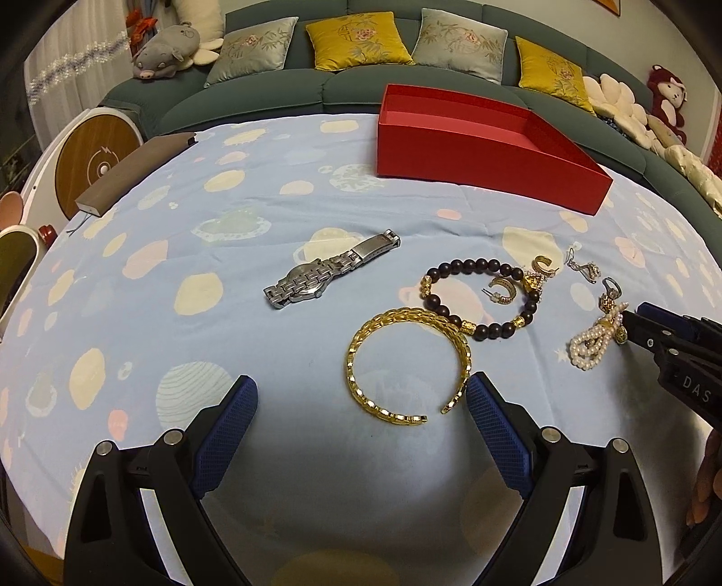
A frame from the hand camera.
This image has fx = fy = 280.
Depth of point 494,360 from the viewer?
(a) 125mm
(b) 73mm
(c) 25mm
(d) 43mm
a

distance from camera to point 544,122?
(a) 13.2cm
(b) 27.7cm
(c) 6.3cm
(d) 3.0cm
b

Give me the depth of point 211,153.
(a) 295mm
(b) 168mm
a

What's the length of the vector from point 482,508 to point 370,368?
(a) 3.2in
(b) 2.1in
a

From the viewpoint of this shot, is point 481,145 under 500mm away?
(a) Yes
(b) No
a

